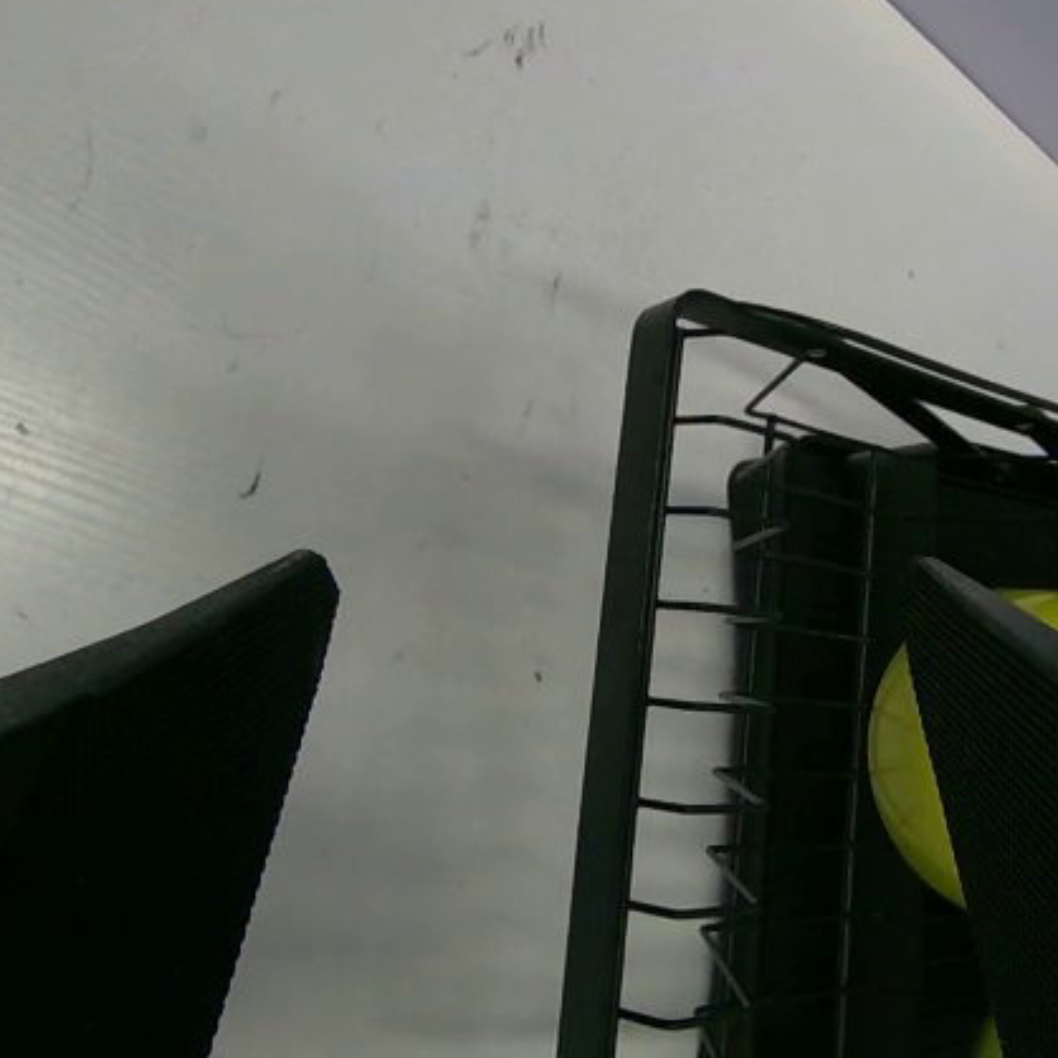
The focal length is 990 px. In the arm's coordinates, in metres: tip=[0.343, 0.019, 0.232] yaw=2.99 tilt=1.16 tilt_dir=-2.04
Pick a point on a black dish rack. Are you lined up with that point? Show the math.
Black dish rack: pixel (839, 958)
Spot straight below the gripper: (246, 601)
Error right in the image ≈ 0.200 m
Error up in the image ≈ -0.126 m
Image right, in the arm's axes = (cos(yaw), sin(yaw)) = (cos(2.99), sin(2.99)) = (-0.989, 0.151)
Image up, in the arm's axes = (-sin(yaw), cos(yaw)) = (-0.151, -0.989)
Move = error right × image right + error up × image up = 0.200 × (-0.989, 0.151) + (-0.126) × (-0.151, -0.989) = (-0.179, 0.155) m
Goal = tip + move = (0.343, 0.019) + (-0.179, 0.155) = (0.164, 0.174) m
Length of the move = √((-0.179)² + 0.155²) = 0.237 m
Lined up (within 0.02 m)? 0.237 ≥ 0.02, so no
